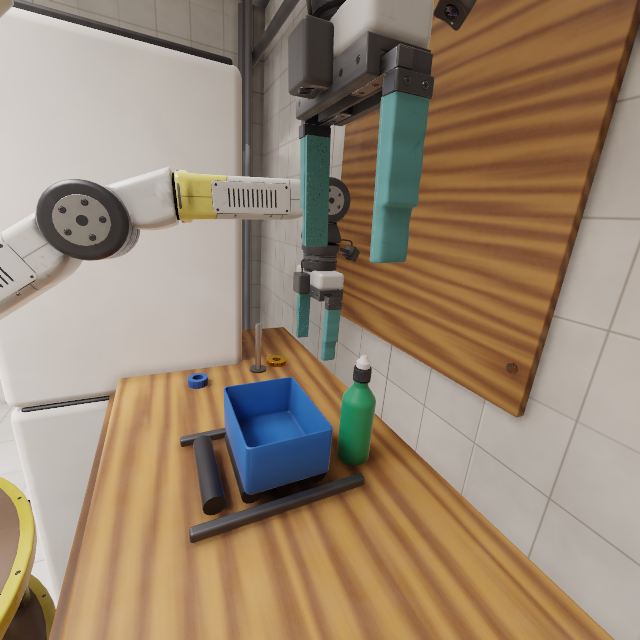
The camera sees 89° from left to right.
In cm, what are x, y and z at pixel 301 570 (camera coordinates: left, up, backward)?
(2.5, -34.4, -44.3)

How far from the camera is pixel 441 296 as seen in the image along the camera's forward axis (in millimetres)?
937

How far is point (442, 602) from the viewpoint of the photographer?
41.8 cm

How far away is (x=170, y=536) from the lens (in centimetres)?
47.6

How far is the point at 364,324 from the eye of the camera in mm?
1310

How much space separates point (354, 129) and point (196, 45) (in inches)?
63.40

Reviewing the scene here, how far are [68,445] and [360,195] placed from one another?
1.258 meters

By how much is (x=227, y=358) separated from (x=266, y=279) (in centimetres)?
163.7

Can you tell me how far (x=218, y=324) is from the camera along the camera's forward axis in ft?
3.199

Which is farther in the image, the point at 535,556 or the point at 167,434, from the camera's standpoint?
the point at 535,556

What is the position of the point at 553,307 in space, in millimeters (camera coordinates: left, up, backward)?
(-495, 27, -685)

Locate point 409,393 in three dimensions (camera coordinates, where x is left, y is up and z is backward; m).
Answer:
(-0.313, -0.257, -1.128)

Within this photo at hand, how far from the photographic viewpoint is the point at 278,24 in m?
1.714

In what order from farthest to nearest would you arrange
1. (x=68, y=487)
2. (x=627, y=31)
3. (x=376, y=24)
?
(x=68, y=487), (x=627, y=31), (x=376, y=24)

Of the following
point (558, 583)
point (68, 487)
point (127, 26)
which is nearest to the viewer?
point (558, 583)

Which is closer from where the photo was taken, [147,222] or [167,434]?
[147,222]

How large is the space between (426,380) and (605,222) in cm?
61.5

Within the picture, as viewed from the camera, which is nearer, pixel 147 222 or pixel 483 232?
pixel 147 222

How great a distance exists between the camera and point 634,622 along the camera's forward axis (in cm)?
60.3

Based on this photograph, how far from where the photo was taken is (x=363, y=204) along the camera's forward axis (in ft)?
4.135

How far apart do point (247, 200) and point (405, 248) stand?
1.138ft

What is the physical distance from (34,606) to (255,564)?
18.37 inches

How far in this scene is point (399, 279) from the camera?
3.603 feet
